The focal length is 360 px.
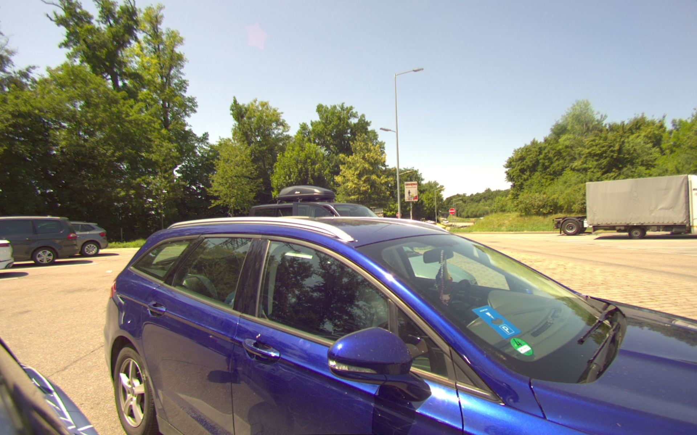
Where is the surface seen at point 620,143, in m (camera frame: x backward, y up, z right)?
(-33.97, 6.69, 25.98)

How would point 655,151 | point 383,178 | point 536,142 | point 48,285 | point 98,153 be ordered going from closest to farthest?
point 48,285, point 383,178, point 98,153, point 655,151, point 536,142

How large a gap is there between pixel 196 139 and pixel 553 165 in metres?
43.1

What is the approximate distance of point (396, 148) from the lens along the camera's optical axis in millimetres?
27105

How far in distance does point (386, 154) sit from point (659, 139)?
34.6m

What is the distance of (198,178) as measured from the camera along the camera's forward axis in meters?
37.2

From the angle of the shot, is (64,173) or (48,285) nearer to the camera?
(48,285)

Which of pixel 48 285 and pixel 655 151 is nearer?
pixel 48 285

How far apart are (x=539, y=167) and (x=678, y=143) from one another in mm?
12783

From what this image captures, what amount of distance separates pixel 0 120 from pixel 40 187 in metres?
4.10

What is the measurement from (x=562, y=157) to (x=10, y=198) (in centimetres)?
5613

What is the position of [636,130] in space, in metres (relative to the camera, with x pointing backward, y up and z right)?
(-40.53, 9.38, 32.80)

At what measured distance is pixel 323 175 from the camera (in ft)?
118

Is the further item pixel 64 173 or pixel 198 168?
pixel 198 168

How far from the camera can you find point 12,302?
6.90 metres

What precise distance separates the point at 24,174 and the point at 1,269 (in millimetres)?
15030

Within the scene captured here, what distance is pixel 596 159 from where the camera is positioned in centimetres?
3731

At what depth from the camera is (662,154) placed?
38109mm

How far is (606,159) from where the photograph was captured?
3539cm

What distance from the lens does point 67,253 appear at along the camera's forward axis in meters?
13.1

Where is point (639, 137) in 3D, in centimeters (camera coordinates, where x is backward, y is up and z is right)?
(-3865, 822, 3167)

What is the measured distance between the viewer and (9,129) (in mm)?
23990

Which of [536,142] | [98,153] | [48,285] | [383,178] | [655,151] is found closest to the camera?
[48,285]
